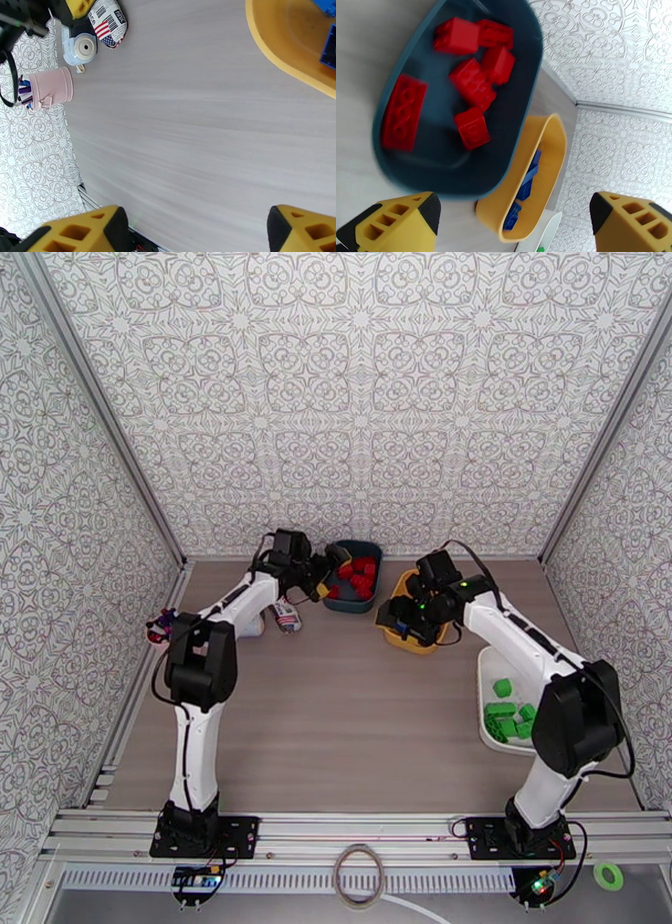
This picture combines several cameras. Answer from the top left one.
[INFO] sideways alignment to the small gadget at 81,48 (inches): 8 to the left
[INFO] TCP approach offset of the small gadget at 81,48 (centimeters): 30
